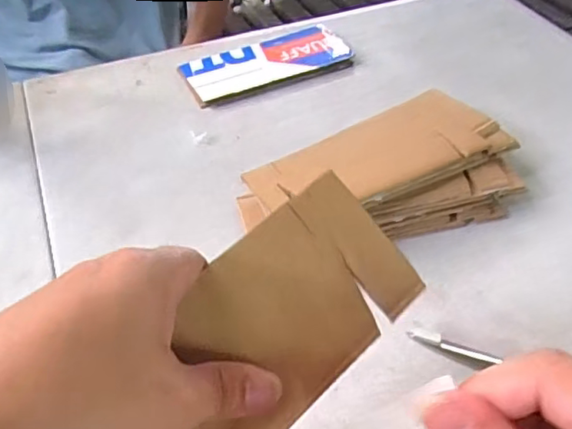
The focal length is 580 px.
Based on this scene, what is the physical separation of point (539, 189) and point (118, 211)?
361 millimetres

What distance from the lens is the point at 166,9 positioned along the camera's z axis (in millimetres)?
839

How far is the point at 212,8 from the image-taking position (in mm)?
877

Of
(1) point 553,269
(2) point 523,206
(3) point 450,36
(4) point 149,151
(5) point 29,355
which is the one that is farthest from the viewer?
(3) point 450,36

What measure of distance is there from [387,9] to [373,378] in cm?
52.7

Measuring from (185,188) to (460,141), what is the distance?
235 mm

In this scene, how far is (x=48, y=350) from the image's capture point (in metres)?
0.166

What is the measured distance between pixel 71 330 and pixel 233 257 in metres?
0.090

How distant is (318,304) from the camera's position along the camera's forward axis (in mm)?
255

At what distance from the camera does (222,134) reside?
21.82 inches

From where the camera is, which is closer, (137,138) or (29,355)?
(29,355)

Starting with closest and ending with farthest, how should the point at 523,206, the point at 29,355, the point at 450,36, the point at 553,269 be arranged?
the point at 29,355
the point at 553,269
the point at 523,206
the point at 450,36

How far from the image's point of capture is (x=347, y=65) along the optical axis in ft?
2.105

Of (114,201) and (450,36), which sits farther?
(450,36)

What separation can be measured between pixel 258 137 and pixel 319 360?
1.105 feet

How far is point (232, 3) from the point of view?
2600mm

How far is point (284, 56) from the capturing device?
25.18 inches

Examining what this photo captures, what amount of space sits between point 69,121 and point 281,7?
225.7cm

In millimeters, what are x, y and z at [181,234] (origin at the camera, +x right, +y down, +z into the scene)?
(-85, 17, 470)

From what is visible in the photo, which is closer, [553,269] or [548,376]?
[548,376]

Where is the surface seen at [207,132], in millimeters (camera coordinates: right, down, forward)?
(-76, -79, 554)

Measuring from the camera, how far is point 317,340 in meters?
0.250

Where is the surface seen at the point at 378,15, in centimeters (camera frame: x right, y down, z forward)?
(11.7, -25.1, 72.7)
